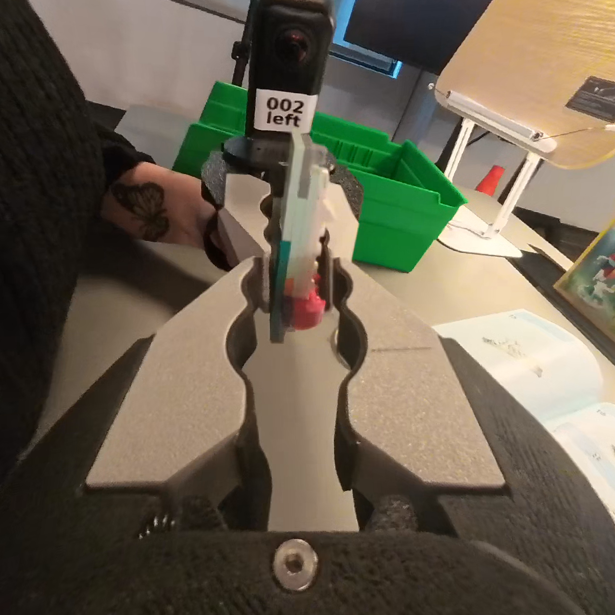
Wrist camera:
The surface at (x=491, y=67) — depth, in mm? 586 millimeters
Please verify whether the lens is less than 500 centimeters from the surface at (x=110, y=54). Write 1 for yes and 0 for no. 1
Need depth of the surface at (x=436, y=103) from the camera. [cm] 241.6 centimeters
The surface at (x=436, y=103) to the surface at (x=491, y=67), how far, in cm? 211.6 centimeters
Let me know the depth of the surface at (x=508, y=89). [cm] 55.4 centimeters
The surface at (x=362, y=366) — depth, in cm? 8.8 centimeters
